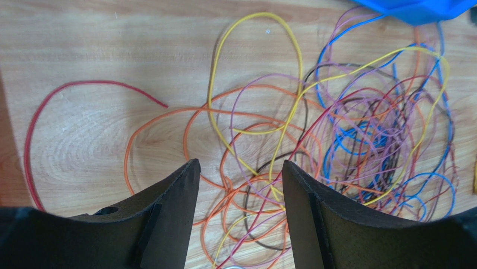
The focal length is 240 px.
How far should I advance the hand so its fingertips are level with the blue bin at (x=418, y=12) in millimeters? Format: JSON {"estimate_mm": 127}
So is the blue bin at (x=418, y=12) left of the fingers, or right of them? Format: JSON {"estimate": "right"}
